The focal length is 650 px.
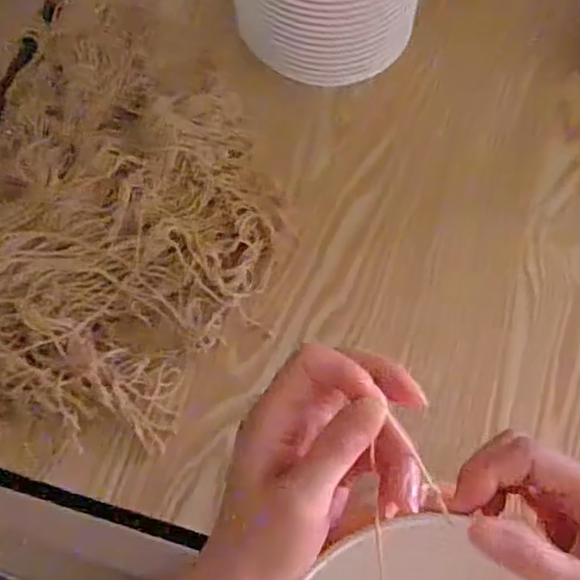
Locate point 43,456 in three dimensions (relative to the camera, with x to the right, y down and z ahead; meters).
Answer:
(-0.182, 0.123, 0.486)

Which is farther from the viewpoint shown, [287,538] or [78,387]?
[78,387]

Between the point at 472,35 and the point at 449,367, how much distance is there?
323 mm

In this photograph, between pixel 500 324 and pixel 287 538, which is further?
pixel 500 324

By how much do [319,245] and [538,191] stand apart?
0.636ft

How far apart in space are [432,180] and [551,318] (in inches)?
6.03

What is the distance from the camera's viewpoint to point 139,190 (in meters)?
0.489

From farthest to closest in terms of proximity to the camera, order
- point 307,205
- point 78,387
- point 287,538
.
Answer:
point 307,205 > point 78,387 > point 287,538

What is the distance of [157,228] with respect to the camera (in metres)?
0.489

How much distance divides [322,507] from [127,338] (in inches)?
10.27

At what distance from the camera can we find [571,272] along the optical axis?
523 mm

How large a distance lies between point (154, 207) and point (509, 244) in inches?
11.30

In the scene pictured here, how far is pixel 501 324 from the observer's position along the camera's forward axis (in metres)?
0.507

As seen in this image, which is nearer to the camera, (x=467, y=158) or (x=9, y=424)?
(x=9, y=424)

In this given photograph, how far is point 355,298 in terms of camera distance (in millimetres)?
519

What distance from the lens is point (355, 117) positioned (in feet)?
1.938

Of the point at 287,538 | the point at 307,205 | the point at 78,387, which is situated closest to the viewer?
the point at 287,538

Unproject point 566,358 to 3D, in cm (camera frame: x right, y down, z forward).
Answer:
(21.5, 5.3, 49.8)

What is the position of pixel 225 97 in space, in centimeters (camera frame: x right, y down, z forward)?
(-5.6, -16.8, 56.9)

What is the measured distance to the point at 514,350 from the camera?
50.1 centimetres

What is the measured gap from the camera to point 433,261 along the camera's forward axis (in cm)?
53.0

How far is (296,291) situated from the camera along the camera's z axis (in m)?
0.518

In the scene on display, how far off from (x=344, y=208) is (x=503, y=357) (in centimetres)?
17.7
